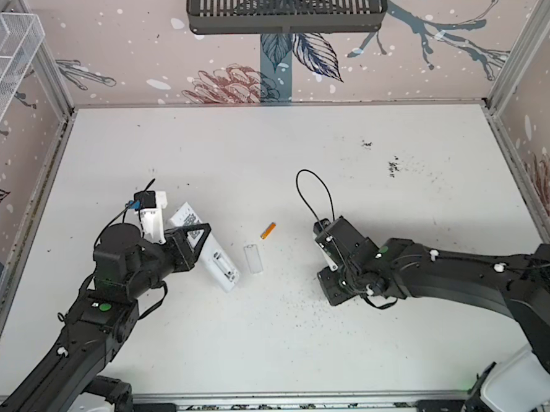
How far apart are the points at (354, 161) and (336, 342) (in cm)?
44.3
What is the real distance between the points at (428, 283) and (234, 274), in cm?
36.8
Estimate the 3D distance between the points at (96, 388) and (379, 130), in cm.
87.2
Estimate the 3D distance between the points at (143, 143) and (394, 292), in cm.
76.5
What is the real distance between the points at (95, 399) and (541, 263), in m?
0.609
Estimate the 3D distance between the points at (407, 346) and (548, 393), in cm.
31.7
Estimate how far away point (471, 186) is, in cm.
106.9
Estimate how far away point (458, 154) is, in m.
1.130
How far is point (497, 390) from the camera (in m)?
0.612
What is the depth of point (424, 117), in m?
1.225
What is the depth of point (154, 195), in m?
0.764
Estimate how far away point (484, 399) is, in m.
0.633
